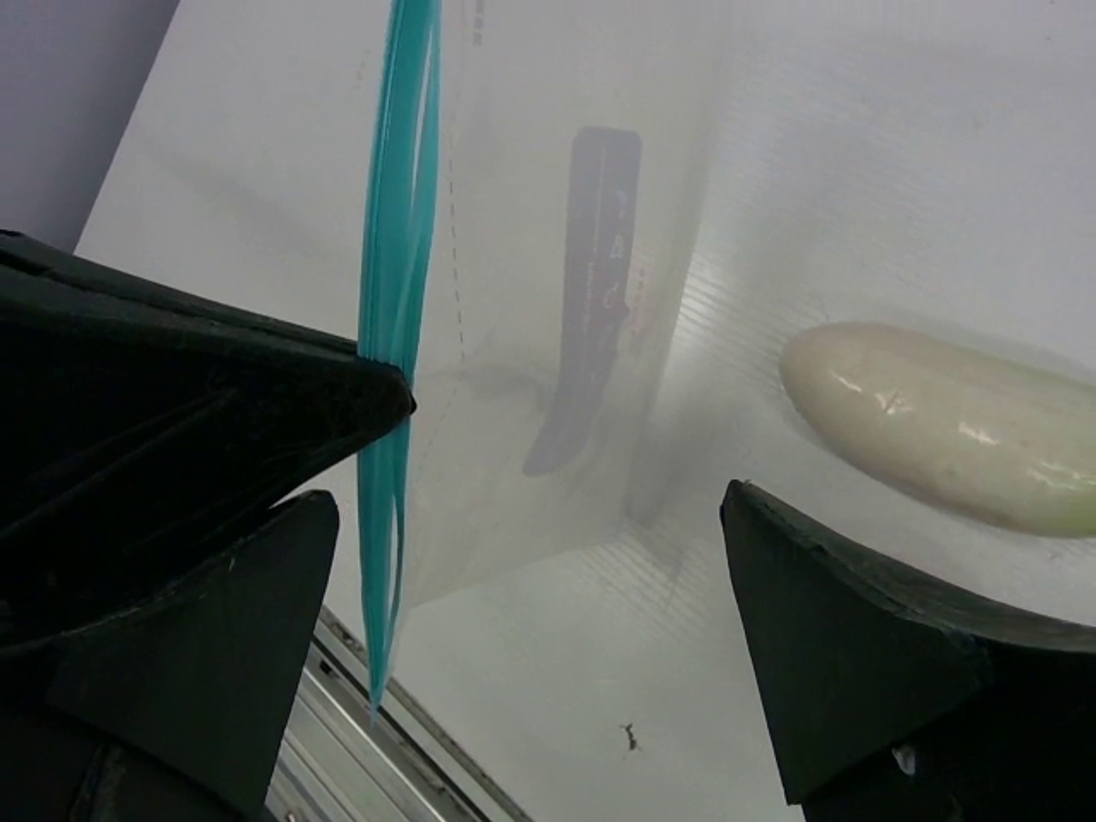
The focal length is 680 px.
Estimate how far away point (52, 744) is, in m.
0.07
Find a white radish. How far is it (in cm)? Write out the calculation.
Position in the image: (942, 428)
Edges: (925, 500), (960, 346)
Size in pixels = √((960 - 925)² + (500 - 346)²) = 158 px
Physical size ≈ 5.7 cm
Depth = focal length × physical size / size in pixels = 680 × 5.7 / 158 = 24.5 cm
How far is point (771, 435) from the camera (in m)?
0.30
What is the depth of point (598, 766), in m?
0.33
